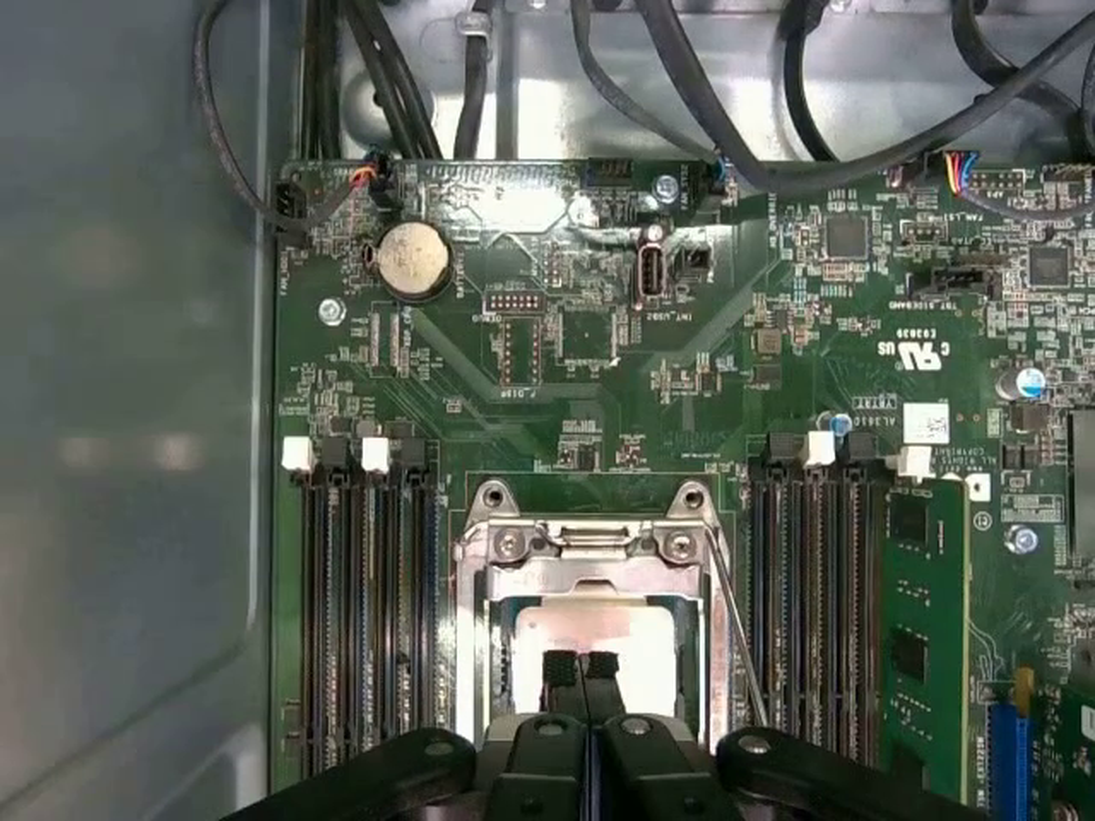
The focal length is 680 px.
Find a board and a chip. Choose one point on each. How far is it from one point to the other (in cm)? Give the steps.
Board: at (868, 317), depth ≈ 19.2 cm
Chip: at (846, 230), depth ≈ 19.3 cm
Offset in the image plane ≈ 2.6 cm
Depth offset = 19.3 − 19.2 = 0.1 cm
Distance = √(offset in the image plane² + depth offset²) = √(2.6² + 0.1²) = 2.6 cm
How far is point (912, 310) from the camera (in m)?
0.192
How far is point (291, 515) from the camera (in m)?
0.188
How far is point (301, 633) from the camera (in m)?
0.188
